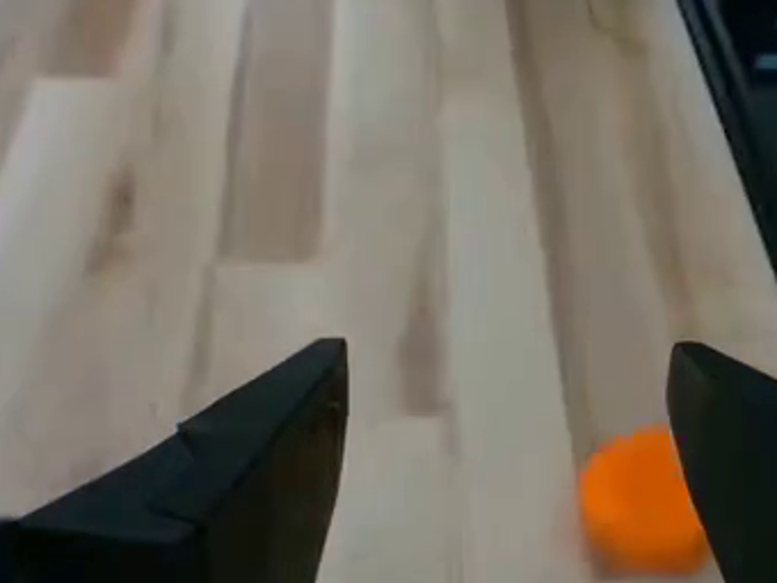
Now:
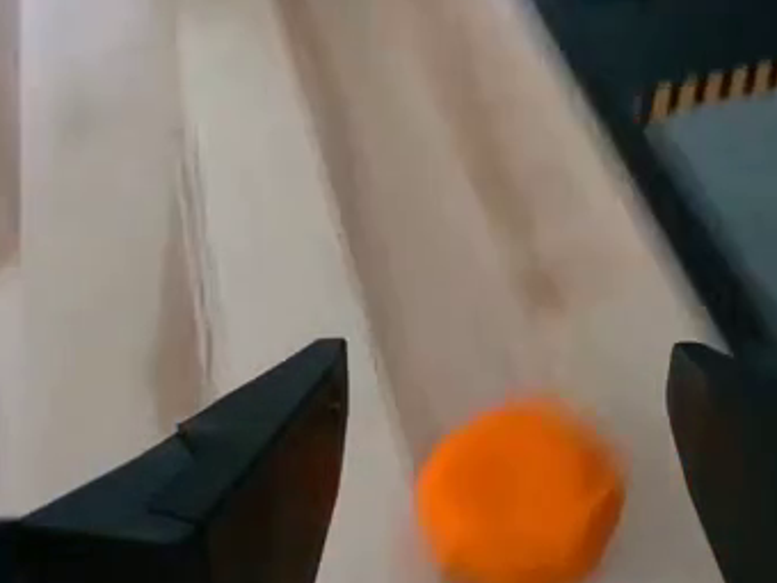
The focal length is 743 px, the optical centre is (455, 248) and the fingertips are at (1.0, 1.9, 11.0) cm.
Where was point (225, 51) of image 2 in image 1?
[475, 118]
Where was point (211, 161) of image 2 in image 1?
[457, 206]
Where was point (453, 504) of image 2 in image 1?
[606, 499]
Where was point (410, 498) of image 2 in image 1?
[573, 493]
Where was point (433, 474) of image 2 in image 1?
[596, 476]
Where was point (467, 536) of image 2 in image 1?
[615, 525]
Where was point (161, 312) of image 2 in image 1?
[412, 312]
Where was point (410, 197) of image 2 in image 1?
[601, 255]
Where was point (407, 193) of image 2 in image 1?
[599, 251]
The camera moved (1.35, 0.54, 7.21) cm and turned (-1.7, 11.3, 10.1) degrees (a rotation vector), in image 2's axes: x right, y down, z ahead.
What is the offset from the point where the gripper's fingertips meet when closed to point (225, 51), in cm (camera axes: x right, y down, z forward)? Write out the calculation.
In image 1: (475, 118)
Lens distortion: small
Without the rotation = (475, 118) rotated by (1.7, -11.3, -10.1) degrees = (302, 104)
Shift in x = 302 - 225 = 77 px
Pixels from centre = 302 - 455 = -153 px
Depth = (focal length · move right - pixels from centre · move ahead) / shift = (743 · 1.35 - (-153) · 7.21) / 77 = (1003.05 - (-1103.13)) / 77 = 2106.18 / 77 = 27.4 cm
Right of the camera = (x - centre x) · depth / focal length = (225 - 455) · 27.4 / 743 = -8.5 cm
Down from the camera = (y - centre y) · depth / focal length = (51 - 248) · 27.4 / 743 = -7.3 cm
From the fingertips = (right, down, depth) - fingertips = (-8.5, -7.3, 27.4) - (1.0, 1.9, 11.0) = (-9.5, -9.2, 16.4) cm
If I closed now, would that point be between the fingertips? no
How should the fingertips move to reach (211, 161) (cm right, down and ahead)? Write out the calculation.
In image 1: (457, 206)
Lens distortion: small
Without the rotation = (457, 206) rotated by (1.7, -11.3, -10.1) degrees = (300, 196)
Shift in x = 300 - 211 = 89 px
Pixels from centre = 300 - 455 = -155 px
Depth = (focal length · move right - pixels from centre · move ahead) / shift = (743 · 1.35 - (-155) · 7.21) / 89 = (1003.05 - (-1117.55)) / 89 = 2120.6 / 89 = 23.8 cm
Right of the camera = (x - centre x) · depth / focal length = (211 - 455) · 23.8 / 743 = -7.8 cm
Down from the camera = (y - centre y) · depth / focal length = (161 - 248) · 23.8 / 743 = -2.8 cm
From the fingertips = (right, down, depth) - fingertips = (-7.8, -2.8, 23.8) - (1.0, 1.9, 11.0) = (-8.8, -4.7, 12.8) cm
If I closed now, would that point be between the fingertips? no
